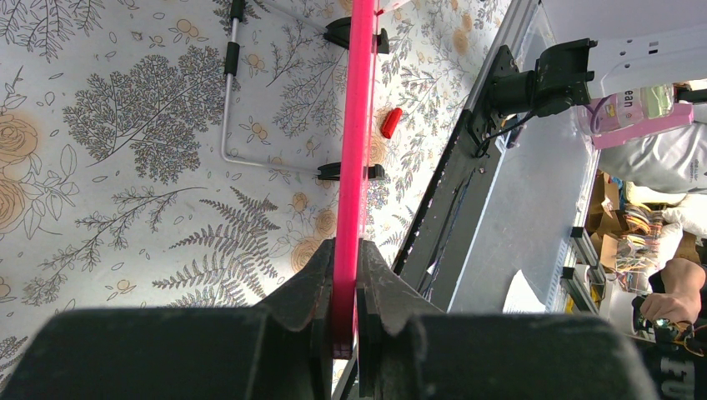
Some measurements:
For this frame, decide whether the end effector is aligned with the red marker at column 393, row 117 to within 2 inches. no
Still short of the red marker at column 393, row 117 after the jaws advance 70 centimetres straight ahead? no
